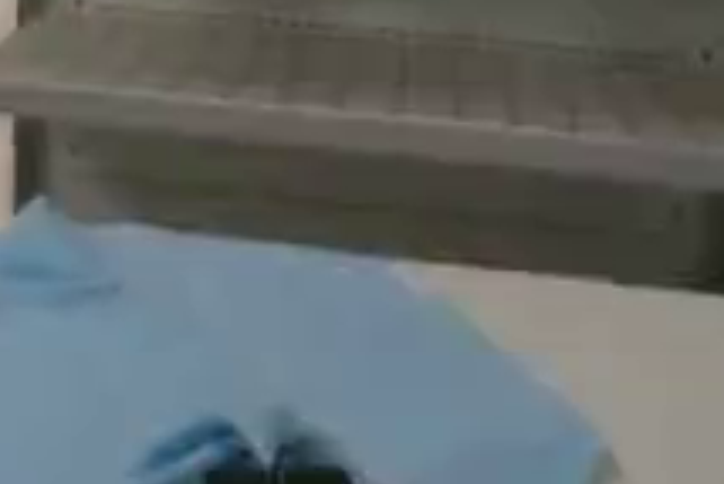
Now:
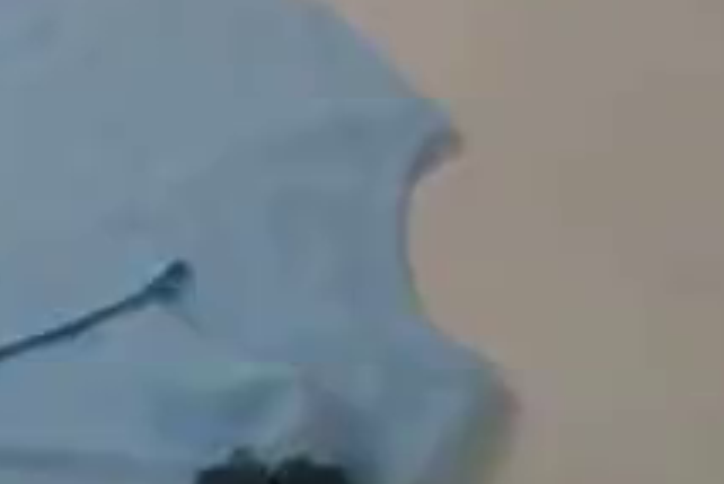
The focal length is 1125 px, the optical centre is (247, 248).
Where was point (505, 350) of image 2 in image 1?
out of view
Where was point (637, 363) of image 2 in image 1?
out of view
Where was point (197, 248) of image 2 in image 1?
out of view
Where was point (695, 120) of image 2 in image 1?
out of view
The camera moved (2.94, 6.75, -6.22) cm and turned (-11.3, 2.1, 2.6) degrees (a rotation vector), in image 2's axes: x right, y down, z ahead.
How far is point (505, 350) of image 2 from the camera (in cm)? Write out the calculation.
Same point in image 1: out of view, so can't triangulate
Depth by eye: about 30.0 cm
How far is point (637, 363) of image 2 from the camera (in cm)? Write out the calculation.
Same point in image 1: out of view, so can't triangulate
Depth by eye: about 29.6 cm
